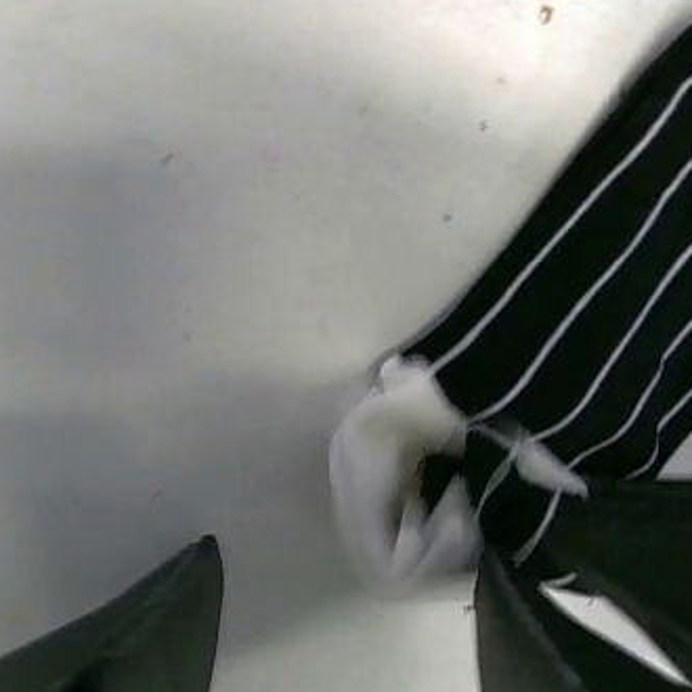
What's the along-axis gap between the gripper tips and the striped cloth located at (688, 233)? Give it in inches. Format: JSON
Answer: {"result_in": 2.9}
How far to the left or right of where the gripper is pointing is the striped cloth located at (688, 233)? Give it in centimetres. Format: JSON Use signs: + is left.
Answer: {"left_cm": -7.3}
